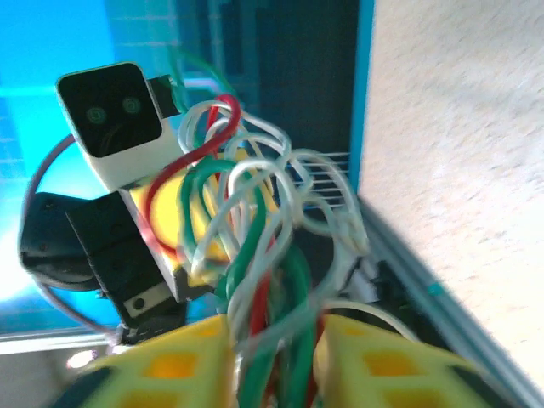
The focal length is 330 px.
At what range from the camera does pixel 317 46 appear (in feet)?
1.861

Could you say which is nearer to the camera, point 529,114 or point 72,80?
point 72,80

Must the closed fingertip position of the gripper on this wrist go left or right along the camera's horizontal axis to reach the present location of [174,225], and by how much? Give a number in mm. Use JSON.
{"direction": "left", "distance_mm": 35}

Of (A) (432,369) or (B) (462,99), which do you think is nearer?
(A) (432,369)

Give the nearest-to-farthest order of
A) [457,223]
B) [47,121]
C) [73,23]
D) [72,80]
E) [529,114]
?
[72,80]
[529,114]
[457,223]
[73,23]
[47,121]

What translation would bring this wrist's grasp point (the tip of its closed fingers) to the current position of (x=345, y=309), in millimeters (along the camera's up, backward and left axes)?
(-89, -308, -86)

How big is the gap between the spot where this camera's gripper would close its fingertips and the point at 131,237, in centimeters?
10.5

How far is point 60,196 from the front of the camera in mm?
233

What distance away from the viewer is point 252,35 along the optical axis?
1.810ft

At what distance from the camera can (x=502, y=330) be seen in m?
0.264

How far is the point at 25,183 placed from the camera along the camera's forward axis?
1.988 ft

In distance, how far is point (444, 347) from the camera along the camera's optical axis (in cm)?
34.3

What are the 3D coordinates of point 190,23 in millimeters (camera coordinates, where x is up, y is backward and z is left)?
(299, -536, 134)

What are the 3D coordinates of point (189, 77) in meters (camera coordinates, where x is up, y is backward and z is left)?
(0.223, -0.569, 0.143)

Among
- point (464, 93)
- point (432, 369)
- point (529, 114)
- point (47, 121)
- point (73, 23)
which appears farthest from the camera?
point (47, 121)

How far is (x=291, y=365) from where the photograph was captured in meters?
0.078

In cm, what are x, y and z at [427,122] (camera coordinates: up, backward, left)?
(9.0, -35.3, -16.5)

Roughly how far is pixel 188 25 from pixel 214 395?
0.592 meters

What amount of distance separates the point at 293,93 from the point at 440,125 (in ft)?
1.049

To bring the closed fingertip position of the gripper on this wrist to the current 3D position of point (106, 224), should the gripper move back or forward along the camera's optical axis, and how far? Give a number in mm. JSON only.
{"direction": "forward", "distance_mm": 70}

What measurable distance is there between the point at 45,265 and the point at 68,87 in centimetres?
12.4

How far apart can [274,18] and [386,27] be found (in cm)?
19.7

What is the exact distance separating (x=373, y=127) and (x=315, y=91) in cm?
15.2

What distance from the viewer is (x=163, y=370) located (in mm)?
73

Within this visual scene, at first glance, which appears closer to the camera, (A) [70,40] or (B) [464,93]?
(B) [464,93]

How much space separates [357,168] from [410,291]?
0.894ft

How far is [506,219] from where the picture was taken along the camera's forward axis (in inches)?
10.00
